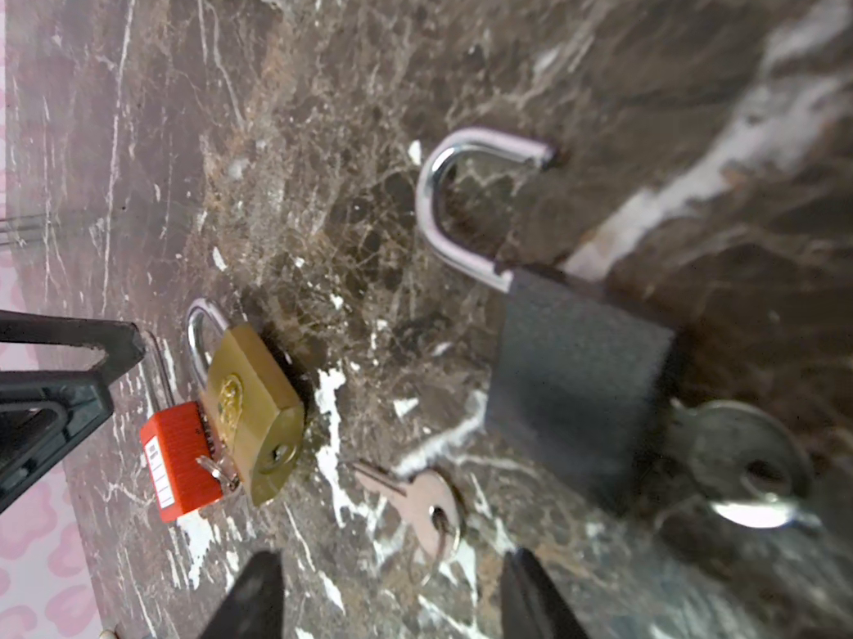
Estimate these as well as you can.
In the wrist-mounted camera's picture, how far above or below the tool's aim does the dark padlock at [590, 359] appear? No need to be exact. A correction of 37 millimetres up.
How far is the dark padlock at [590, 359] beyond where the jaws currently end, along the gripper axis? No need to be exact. The dark padlock at [590, 359] is 8 millimetres ahead.
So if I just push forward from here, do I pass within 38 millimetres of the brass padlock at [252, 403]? No.
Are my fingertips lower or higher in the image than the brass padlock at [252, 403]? The fingertips are lower in the image.
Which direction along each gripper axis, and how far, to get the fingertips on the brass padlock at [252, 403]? Go 42 millimetres left, 29 millimetres down and 79 millimetres forward.
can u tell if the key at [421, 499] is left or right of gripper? right
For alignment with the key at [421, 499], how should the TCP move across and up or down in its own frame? To center the key at [421, 499] on the tool axis, the gripper moves 10 millimetres right and 25 millimetres down.
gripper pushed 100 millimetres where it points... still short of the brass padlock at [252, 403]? No.
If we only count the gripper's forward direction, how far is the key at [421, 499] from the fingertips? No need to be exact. It's 39 millimetres.
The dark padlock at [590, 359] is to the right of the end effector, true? Yes.
